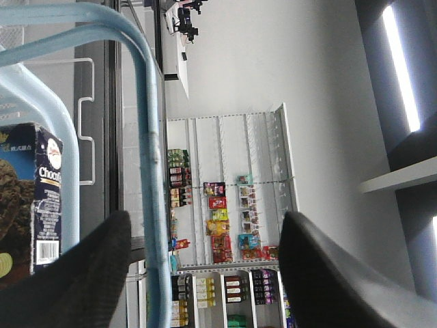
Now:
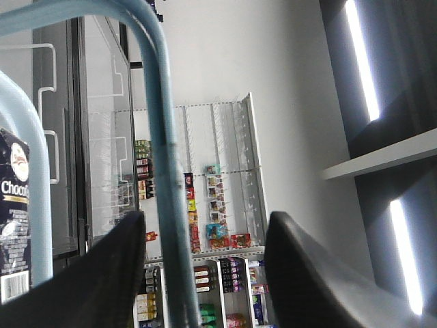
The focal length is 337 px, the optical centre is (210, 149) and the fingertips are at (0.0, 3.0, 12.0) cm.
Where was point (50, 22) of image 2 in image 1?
[84, 42]
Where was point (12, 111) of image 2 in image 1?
[50, 114]
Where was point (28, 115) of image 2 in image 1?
[62, 117]
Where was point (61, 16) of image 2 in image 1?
[85, 40]
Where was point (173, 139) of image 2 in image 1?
[153, 129]
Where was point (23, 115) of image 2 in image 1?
[58, 117]
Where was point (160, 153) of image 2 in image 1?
[144, 139]
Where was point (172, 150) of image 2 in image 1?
[152, 137]
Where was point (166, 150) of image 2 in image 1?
[148, 137]
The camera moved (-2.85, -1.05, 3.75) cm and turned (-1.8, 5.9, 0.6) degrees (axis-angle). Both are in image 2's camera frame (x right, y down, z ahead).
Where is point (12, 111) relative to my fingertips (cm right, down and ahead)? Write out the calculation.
Match in image 1: (50, 114)
Lens distortion: small
Without the rotation = (50, 114) rotated by (1.8, -5.9, -0.6) degrees = (4, 103)
Shift in x = 4 − 12 = -8 px, too small to triangulate
Estimated depth ≈ 21.3 cm
Right of the camera ≈ -12.4 cm
Down from the camera ≈ -2.3 cm
From the fingertips = (right, down, depth) − fingertips = (-12.4, -2.3, 21.3) − (0.0, 3.0, 12.0) = (-12.4, -5.3, 9.3) cm
Would the fingertips close on that exact spot? no
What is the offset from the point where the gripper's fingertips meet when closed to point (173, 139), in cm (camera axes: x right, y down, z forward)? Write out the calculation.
Match in image 1: (153, 129)
Lens distortion: small
Without the rotation = (153, 129) rotated by (1.8, -5.9, -0.6) degrees = (116, 119)
Shift in x = 116 − 173 = -57 px
Pixels from centre = 116 − 210 = -94 px
Depth = (focal length × move right − pixels from centre × move ahead) / shift = (337 × (-2.85) − (-94) × 3.75) / (-57) = (-960.45 − (-352.5)) / (-57) = -607.95 / (-57) = 10.7 cm
Right of the camera = (x − centre x) × depth / focal length = (173 − 210) × 10.7 / 337 = -1.2 cm
Down from the camera = (y − centre y) × depth / focal length = (139 − 149) × 10.7 / 337 = -0.3 cm
From the fingertips = (right, down, depth) − fingertips = (-1.2, -0.3, 10.7) − (0.0, 3.0, 12.0) = (-1.2, -3.3, -1.3) cm
Would the fingertips close on that exact spot? no
